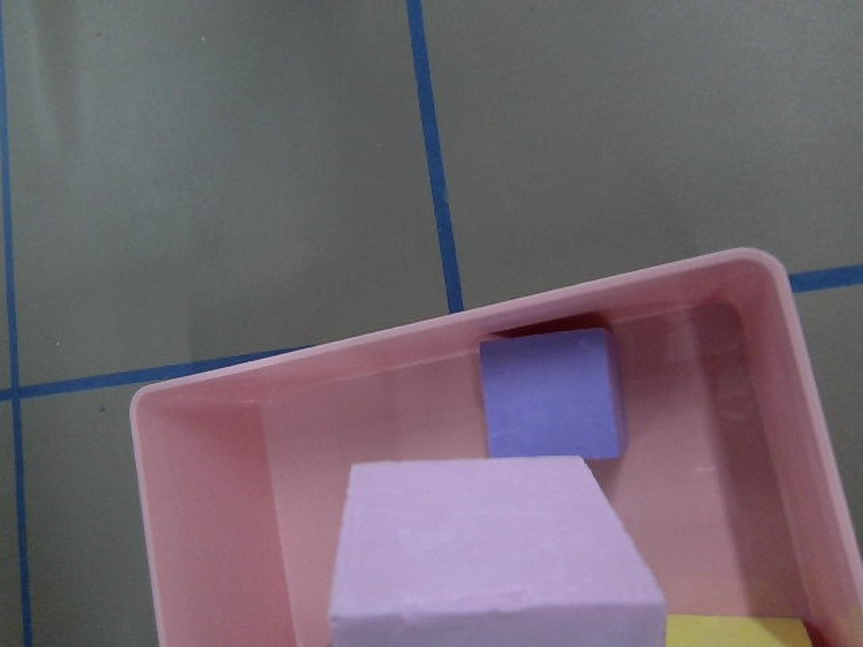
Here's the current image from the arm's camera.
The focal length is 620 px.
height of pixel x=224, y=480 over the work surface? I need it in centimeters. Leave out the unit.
4.6
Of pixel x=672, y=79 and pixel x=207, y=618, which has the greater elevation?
pixel x=207, y=618
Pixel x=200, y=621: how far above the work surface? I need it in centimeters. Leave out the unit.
7.9
